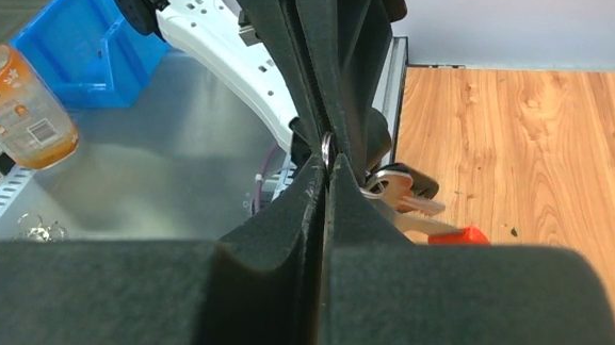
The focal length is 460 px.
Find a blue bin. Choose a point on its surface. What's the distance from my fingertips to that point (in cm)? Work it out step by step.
Where the fingertips would meet: at (329, 165), depth ≈ 14.9 cm
Blue bin: at (74, 21), depth ≈ 71.4 cm
Ahead = object depth - fingertip depth = 71.4 - 14.9 = 56.5 cm
Right of the fingertips ≈ -42.3 cm
Down from the fingertips ≈ -15.0 cm
Total distance = sqrt(ahead^2 + right^2 + down^2) = sqrt(56.5^2 + (-42.3)^2 + (-15.0)^2) = 72.2 cm
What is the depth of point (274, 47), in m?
0.16
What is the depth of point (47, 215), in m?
0.55
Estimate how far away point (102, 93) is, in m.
0.64
